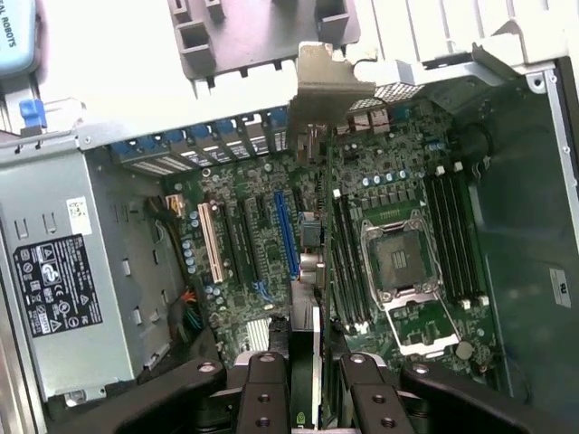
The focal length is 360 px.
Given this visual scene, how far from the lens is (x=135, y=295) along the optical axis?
0.275m

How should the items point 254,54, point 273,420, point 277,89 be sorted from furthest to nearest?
point 254,54, point 277,89, point 273,420

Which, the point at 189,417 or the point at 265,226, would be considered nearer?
the point at 189,417

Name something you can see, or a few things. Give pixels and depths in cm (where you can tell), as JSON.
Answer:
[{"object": "bracket", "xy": [330, 80]}, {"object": "square processor socket", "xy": [398, 262], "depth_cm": 39.1}, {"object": "gpu", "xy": [314, 149]}]

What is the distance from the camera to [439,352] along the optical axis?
0.340m

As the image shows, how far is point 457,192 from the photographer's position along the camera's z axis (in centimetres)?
39.0

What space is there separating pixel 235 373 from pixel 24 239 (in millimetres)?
219

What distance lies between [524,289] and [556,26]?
22.1 centimetres

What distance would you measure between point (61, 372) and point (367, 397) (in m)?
0.248

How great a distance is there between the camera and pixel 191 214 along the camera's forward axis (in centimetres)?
38.3

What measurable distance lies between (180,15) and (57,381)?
0.360 m

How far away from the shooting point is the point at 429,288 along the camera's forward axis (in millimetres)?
389

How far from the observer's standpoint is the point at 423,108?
1.201 ft

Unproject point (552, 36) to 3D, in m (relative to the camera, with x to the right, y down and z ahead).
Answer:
(0.181, -0.127, 0.242)

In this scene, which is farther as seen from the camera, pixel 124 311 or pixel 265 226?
pixel 265 226

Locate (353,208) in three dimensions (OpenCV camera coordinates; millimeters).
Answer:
(71, -14, 391)

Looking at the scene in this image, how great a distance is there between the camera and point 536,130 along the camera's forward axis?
26.6 centimetres

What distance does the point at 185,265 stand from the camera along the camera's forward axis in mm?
387
